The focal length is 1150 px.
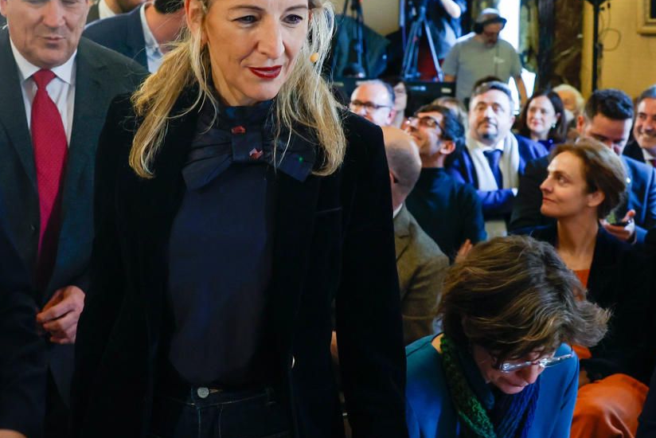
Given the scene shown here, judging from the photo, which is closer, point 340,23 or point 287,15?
point 287,15

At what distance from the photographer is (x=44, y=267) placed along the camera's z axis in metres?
2.33

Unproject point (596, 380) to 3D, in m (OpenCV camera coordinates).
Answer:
(0.79, 0.47, 3.57)

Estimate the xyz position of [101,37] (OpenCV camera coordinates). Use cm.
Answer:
(-72, -58, 356)

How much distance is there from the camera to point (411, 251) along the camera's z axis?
3.38 metres

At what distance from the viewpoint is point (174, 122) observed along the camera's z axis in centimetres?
160

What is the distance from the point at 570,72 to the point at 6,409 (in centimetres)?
782

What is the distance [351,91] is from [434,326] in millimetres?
4421

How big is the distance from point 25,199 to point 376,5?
9.04m

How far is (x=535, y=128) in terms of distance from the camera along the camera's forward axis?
251 inches

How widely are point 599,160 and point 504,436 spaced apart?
5.59 ft

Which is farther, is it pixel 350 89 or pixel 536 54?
pixel 536 54

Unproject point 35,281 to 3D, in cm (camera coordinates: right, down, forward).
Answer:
(-60, 13, 233)

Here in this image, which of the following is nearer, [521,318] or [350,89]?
[521,318]

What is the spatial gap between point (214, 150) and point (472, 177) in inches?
145

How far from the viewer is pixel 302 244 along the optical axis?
1557 mm

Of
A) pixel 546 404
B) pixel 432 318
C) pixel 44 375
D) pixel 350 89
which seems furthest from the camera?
pixel 350 89

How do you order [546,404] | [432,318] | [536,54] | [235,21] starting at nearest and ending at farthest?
1. [235,21]
2. [546,404]
3. [432,318]
4. [536,54]

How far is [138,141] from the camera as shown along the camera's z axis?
1.59 metres

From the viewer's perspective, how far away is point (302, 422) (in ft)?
5.15

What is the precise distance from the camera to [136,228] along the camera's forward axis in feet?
5.18

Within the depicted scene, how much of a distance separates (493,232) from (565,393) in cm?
260

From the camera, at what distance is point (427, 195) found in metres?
4.15
